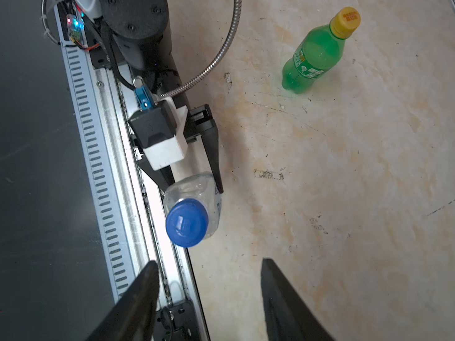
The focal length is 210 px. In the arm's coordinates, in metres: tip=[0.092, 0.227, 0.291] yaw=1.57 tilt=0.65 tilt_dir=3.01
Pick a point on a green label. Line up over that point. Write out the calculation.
Green label: at (309, 71)
Going straight down, the gripper lands at: (196, 217)
Gap right in the picture ≈ 0.175 m
Gap up in the picture ≈ 0.219 m
Picture right, in the arm's axes = (cos(yaw), sin(yaw)) = (cos(1.57), sin(1.57)) = (0.001, 1.000)
Picture up, in the arm's axes = (-sin(yaw), cos(yaw)) = (-1.000, 0.001)
Move = gap right × picture right + gap up × picture up = 0.175 × (0.001, 1.000) + 0.219 × (-1.000, 0.001) = (-0.219, 0.175) m
Goal = tip + move = (0.092, 0.227) + (-0.219, 0.175) = (-0.127, 0.402) m
Length of the move = √((-0.219)² + 0.175²) = 0.280 m
Lined up before moving (within 0.02 m)? 0.280 ≥ 0.02, so no
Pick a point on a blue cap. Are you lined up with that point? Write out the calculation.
Blue cap: at (187, 222)
Going straight down, the gripper lands at: (196, 217)
Gap right in the picture ≈ -0.013 m
Gap up in the picture ≈ 0.016 m, ignoring height (the point only appears below the landing spot because of the viewpoint)
Picture right, in the arm's axes = (cos(yaw), sin(yaw)) = (cos(1.57), sin(1.57)) = (0.001, 1.000)
Picture up, in the arm's axes = (-sin(yaw), cos(yaw)) = (-1.000, 0.001)
Move = gap right × picture right + gap up × picture up = -0.013 × (0.001, 1.000) + 0.016 × (-1.000, 0.001) = (-0.016, -0.013) m
Goal = tip + move = (0.092, 0.227) + (-0.016, -0.013) = (0.076, 0.214) m
Length of the move = √((-0.016)² + (-0.013)²) = 0.021 m
Lined up (within 0.02 m)? 0.021 ≥ 0.02, so no
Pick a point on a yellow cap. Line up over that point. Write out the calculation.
Yellow cap: at (344, 23)
Going straight down, the gripper lands at: (196, 217)
Gap right in the picture ≈ 0.180 m
Gap up in the picture ≈ 0.236 m
Picture right, in the arm's axes = (cos(yaw), sin(yaw)) = (cos(1.57), sin(1.57)) = (0.001, 1.000)
Picture up, in the arm's axes = (-sin(yaw), cos(yaw)) = (-1.000, 0.001)
Move = gap right × picture right + gap up × picture up = 0.180 × (0.001, 1.000) + 0.236 × (-1.000, 0.001) = (-0.236, 0.180) m
Goal = tip + move = (0.092, 0.227) + (-0.236, 0.180) = (-0.144, 0.407) m
Length of the move = √((-0.236)² + 0.180²) = 0.297 m
Lined up before moving (within 0.02 m)? 0.297 ≥ 0.02, so no
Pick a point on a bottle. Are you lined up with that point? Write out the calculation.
Bottle: at (319, 52)
Going straight down, the gripper lands at: (196, 217)
Gap right in the picture ≈ 0.174 m
Gap up in the picture ≈ 0.230 m
Picture right, in the arm's axes = (cos(yaw), sin(yaw)) = (cos(1.57), sin(1.57)) = (0.001, 1.000)
Picture up, in the arm's axes = (-sin(yaw), cos(yaw)) = (-1.000, 0.001)
Move = gap right × picture right + gap up × picture up = 0.174 × (0.001, 1.000) + 0.230 × (-1.000, 0.001) = (-0.230, 0.174) m
Goal = tip + move = (0.092, 0.227) + (-0.230, 0.174) = (-0.138, 0.401) m
Length of the move = √((-0.230)² + 0.174²) = 0.288 m
Lined up (within 0.02 m)? 0.288 ≥ 0.02, so no
